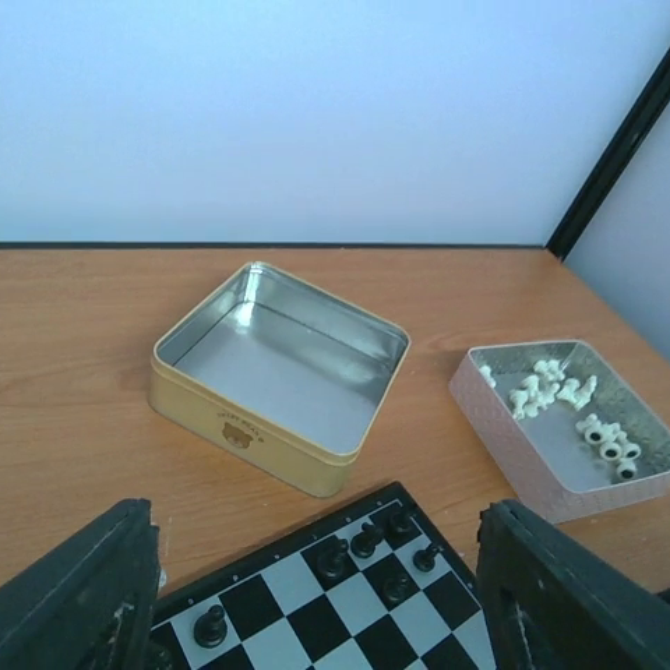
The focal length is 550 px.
For alignment with the board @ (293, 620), how much vertical motion in the tool frame does the gripper need?
Options: down: 23.3 cm | up: 23.3 cm
down: 23.3 cm
Along the approach axis only, how far from the fingertips to the pawn @ (423, 559)?
Options: 21.5 cm | 12.1 cm
21.5 cm
Is the separation between the gold tin @ (278, 370) and the tool tip below 20 cm?
Options: Yes | No
No
